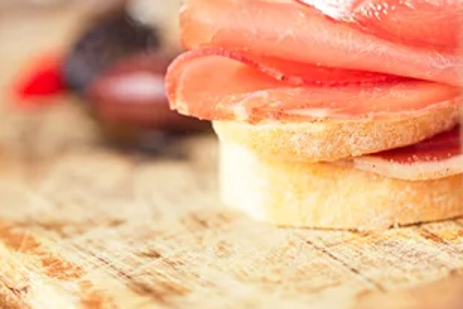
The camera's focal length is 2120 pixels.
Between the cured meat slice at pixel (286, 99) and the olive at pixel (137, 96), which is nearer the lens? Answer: the cured meat slice
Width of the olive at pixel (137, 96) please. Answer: 21 millimetres
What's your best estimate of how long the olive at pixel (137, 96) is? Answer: 30 millimetres
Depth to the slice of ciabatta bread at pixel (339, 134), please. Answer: 435 millimetres
